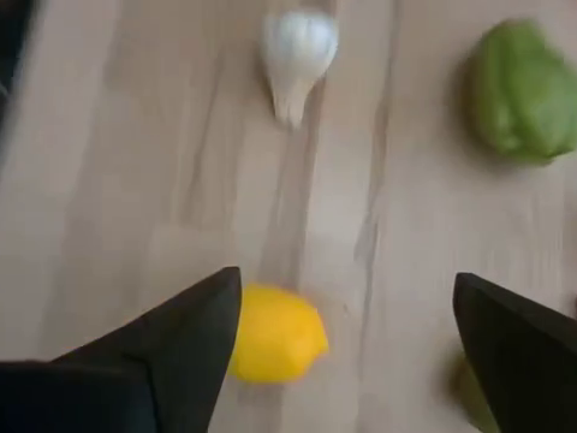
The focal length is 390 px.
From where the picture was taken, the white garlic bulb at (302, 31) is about 22.5cm away.
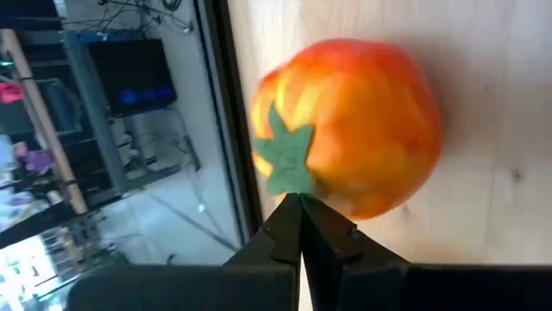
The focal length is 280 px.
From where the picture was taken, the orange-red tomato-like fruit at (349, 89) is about 9.8cm away.
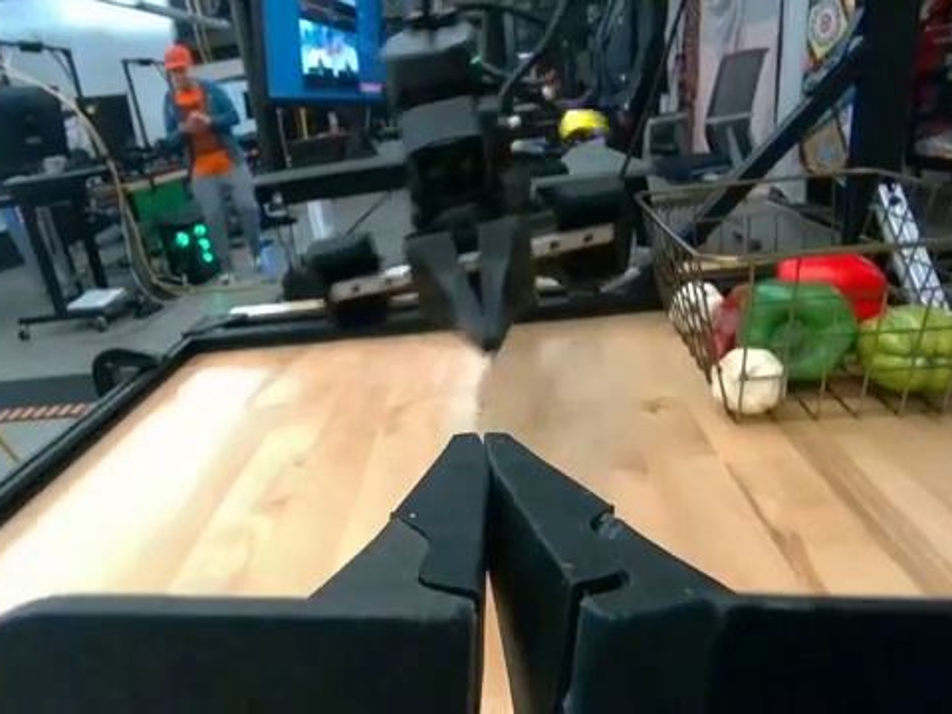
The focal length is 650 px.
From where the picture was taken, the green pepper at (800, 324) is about 45.5cm away.
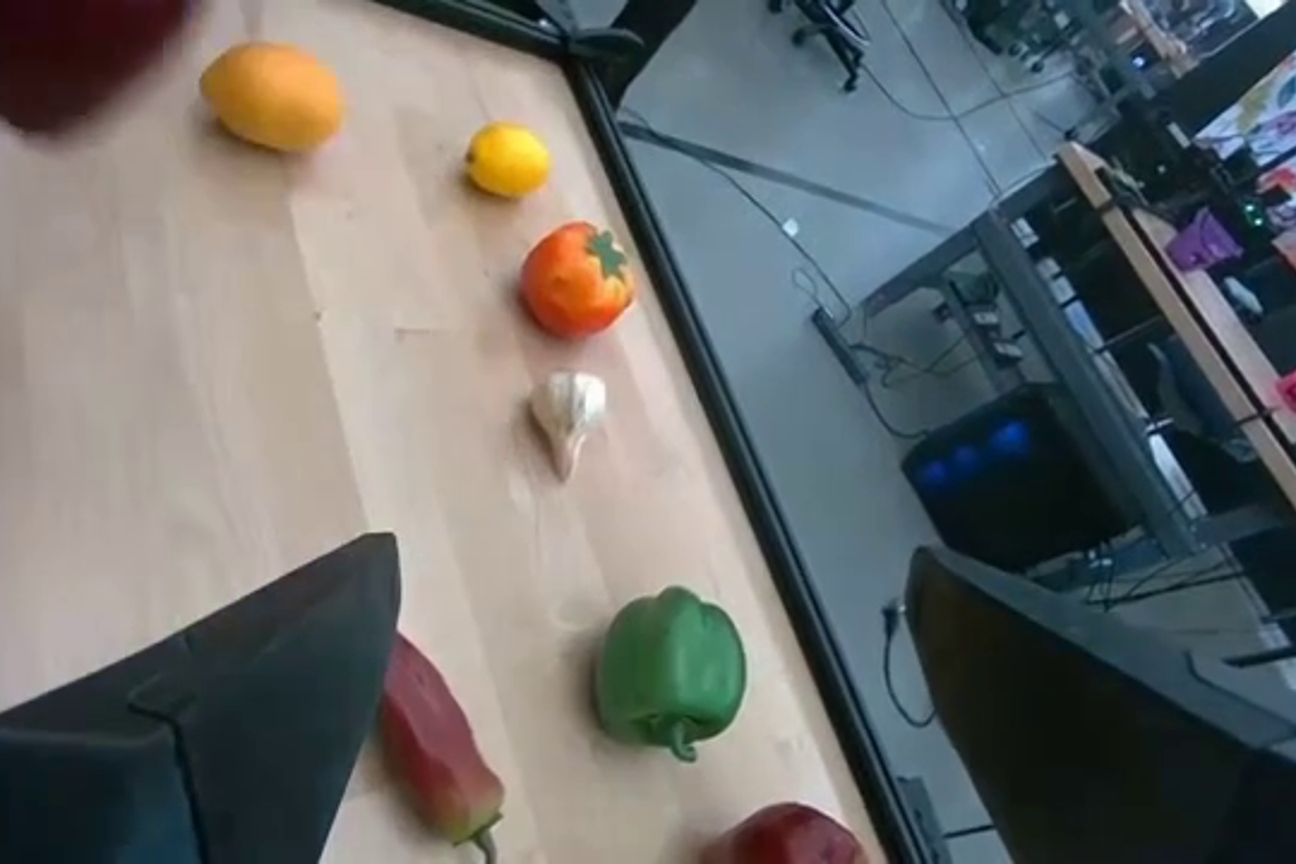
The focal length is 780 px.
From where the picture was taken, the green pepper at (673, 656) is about 40.5cm away.
